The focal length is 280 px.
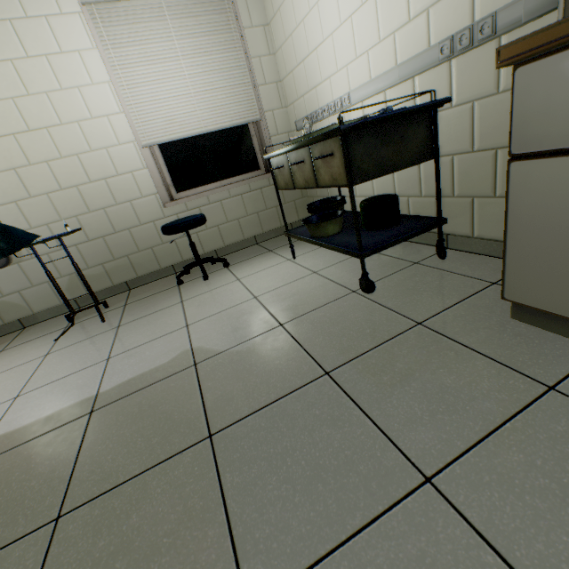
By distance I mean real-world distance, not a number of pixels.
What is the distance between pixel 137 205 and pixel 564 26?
3124 mm

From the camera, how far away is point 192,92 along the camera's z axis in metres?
2.79

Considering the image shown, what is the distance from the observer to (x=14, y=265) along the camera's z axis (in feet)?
8.73

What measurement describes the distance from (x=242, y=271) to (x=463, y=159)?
1.86m

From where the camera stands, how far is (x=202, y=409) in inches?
45.9

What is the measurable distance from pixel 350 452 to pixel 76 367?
1771 mm

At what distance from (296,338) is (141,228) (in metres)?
2.35

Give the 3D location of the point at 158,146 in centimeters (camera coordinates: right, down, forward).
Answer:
(-130, -143, 295)

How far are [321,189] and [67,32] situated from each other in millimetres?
2597

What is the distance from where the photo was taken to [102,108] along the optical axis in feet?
8.52

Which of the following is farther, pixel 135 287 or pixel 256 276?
pixel 135 287

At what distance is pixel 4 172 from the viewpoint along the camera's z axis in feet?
8.07

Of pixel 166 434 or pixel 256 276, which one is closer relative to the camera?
pixel 166 434

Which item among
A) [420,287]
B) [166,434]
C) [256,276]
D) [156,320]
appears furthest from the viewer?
[256,276]

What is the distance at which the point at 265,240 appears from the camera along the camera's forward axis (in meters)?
3.52

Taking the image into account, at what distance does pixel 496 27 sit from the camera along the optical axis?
1260 millimetres

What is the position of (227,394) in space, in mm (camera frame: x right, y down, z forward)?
(-244, 467, 1211)

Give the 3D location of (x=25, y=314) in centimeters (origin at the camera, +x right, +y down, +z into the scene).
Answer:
(-255, 29, 279)

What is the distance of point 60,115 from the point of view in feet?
8.20

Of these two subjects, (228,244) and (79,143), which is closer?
(79,143)

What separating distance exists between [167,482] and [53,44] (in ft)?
11.1

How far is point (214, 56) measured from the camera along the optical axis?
2.79 meters

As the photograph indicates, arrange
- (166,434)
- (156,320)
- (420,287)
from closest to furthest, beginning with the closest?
(166,434) → (420,287) → (156,320)
